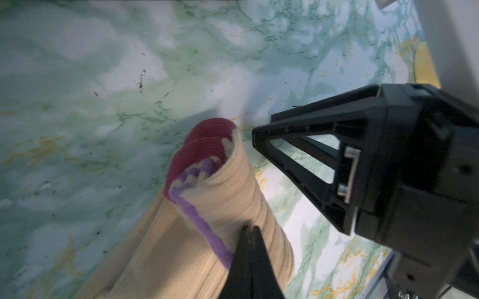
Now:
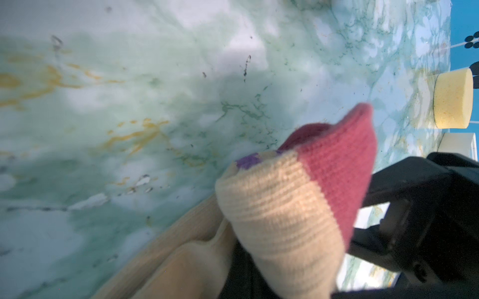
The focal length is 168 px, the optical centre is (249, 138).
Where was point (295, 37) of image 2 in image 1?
[196, 45]
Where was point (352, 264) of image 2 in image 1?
[311, 249]
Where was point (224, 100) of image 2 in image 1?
[121, 111]
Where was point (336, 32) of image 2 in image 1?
[250, 29]
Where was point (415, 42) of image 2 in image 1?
[373, 17]
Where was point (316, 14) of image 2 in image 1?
[220, 18]
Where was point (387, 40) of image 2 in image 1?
[326, 23]
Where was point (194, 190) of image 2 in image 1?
[98, 190]
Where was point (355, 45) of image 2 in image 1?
[280, 37]
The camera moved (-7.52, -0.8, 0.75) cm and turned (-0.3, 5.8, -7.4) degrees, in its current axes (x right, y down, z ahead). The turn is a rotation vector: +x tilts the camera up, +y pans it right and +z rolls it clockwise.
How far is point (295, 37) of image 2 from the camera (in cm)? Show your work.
In image 1: (196, 45)
Lens distortion: small, but non-square pixels can throw off triangulation
Depth ≈ 11.5 cm
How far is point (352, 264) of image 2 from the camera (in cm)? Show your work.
In image 1: (311, 249)
Lens distortion: small, but non-square pixels can throw off triangulation
Depth ≈ 16.9 cm
